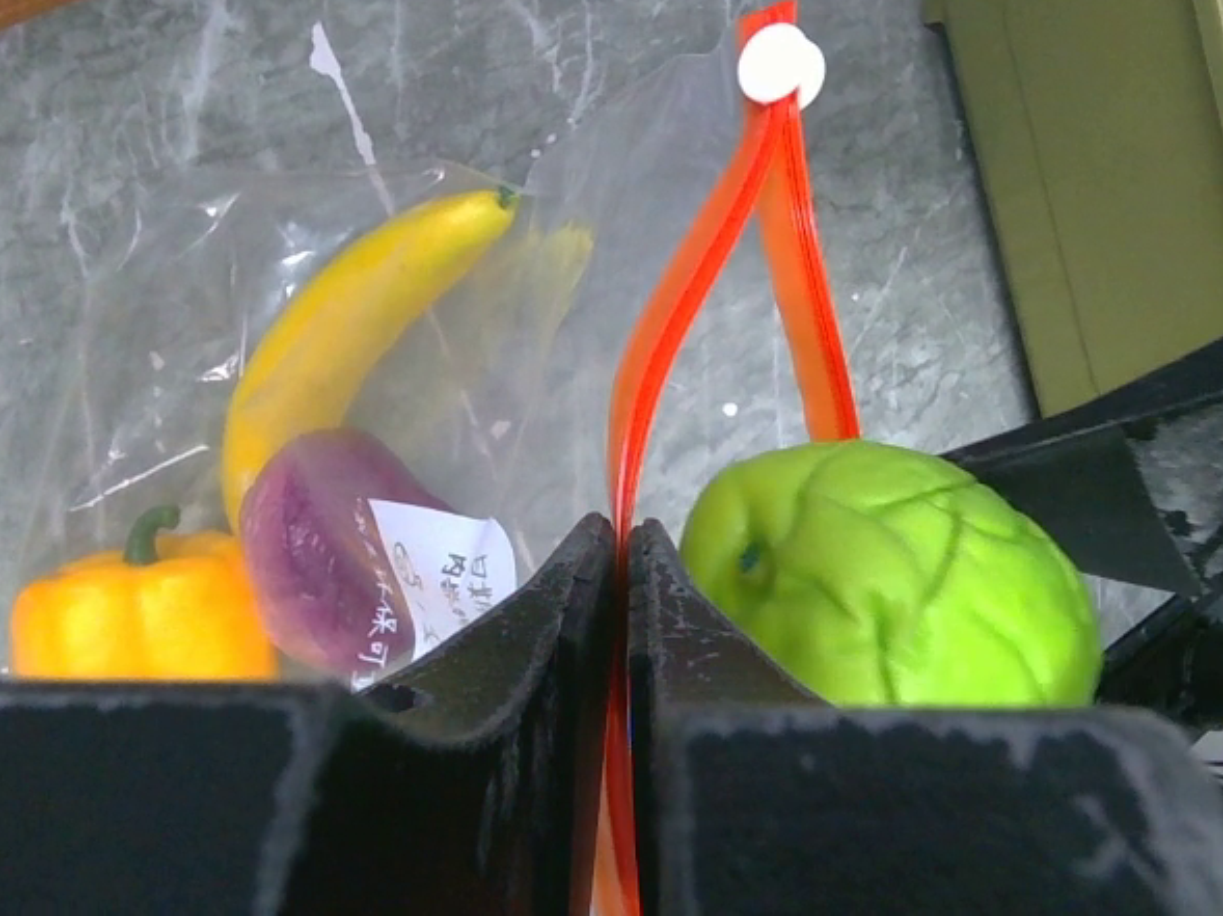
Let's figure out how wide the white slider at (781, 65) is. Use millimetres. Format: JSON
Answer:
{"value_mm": 17}
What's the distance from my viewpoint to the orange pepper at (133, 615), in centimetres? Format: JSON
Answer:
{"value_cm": 25.1}
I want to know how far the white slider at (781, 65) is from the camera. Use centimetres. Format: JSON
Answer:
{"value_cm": 17.2}
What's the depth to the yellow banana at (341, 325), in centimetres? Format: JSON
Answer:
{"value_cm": 27.9}
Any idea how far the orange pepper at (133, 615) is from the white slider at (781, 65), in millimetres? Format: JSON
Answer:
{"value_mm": 226}
